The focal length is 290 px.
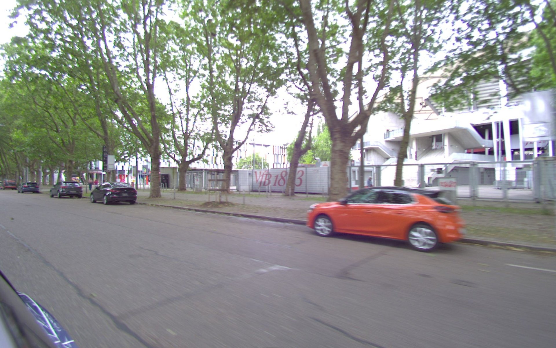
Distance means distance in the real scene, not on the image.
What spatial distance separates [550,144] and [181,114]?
61545mm

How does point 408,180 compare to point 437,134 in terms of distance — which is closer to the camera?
point 408,180

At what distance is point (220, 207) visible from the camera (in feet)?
52.3

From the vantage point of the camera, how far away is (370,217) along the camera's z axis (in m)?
7.16

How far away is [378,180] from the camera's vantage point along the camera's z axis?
23818 millimetres

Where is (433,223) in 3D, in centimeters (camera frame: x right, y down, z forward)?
(359, 109, 651)

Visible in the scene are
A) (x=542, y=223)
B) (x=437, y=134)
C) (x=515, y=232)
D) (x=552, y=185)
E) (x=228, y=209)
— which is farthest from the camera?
(x=437, y=134)

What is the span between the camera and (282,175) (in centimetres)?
3056

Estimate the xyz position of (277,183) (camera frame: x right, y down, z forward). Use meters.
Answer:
(0.45, 1.06, 31.06)

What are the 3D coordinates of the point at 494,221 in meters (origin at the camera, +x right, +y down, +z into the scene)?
(7.60, 1.63, 9.96)

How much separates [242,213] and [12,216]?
930 cm

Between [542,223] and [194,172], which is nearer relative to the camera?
[542,223]

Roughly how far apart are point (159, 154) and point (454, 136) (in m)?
55.1

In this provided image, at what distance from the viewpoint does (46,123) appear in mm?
35486

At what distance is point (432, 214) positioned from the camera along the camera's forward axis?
629cm

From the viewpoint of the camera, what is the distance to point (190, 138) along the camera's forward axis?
3607 centimetres

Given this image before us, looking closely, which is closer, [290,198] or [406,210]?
[406,210]

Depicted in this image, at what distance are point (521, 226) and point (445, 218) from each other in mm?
5037

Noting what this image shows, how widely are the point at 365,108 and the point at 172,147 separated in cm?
3421

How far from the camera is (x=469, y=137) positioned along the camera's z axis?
54.1 meters

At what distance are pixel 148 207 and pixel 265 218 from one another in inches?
350

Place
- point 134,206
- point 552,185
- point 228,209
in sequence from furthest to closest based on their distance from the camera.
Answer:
point 552,185 → point 134,206 → point 228,209

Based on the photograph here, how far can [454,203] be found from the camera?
6589 millimetres
